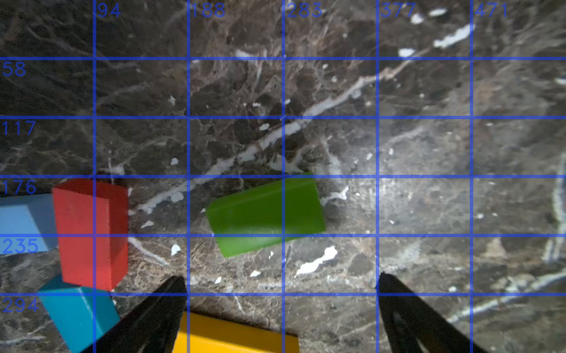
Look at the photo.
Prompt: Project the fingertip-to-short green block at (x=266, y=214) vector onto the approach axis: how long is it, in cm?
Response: I'd say 2 cm.

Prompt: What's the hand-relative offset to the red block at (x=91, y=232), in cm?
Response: It's 10 cm left, 1 cm up and 2 cm forward.

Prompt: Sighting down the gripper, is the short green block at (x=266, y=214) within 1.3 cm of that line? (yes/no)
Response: no

